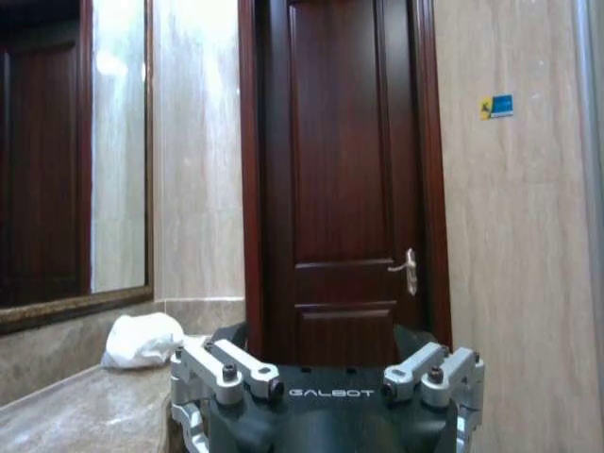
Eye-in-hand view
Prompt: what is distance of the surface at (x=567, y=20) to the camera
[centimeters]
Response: 119 centimetres

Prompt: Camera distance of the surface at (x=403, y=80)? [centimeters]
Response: 136 centimetres

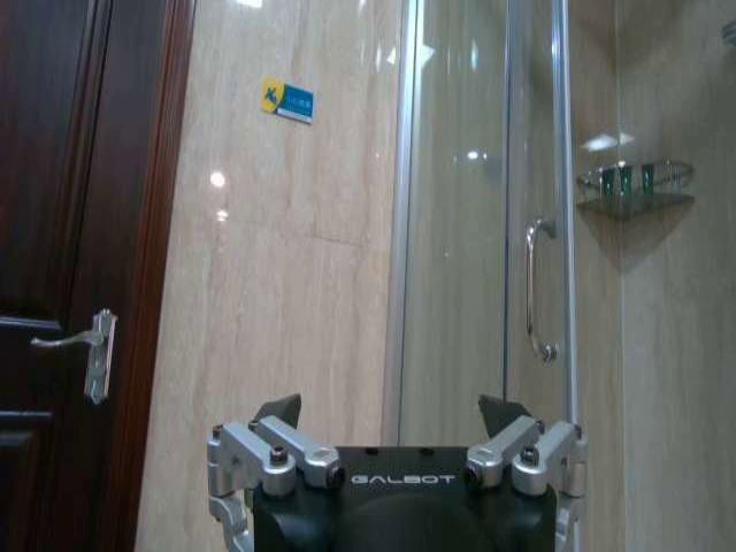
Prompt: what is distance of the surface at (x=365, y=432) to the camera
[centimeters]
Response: 89 centimetres

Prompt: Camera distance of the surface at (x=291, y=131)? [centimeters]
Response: 90 centimetres

